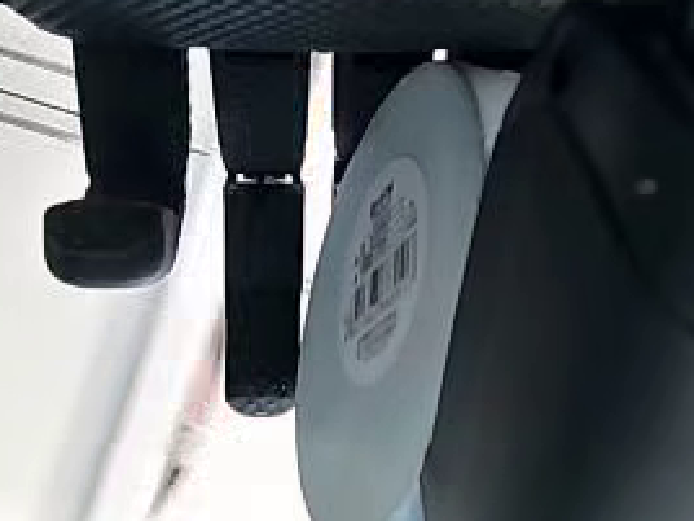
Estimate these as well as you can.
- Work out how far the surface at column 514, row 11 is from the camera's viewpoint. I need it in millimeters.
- 86mm
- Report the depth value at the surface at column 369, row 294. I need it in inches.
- 4.2in
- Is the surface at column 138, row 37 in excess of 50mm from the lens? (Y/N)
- Y
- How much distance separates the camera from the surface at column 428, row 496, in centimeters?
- 7.5cm
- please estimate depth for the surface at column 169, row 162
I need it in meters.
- 0.135m
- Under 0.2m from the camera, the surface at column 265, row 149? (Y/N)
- Y
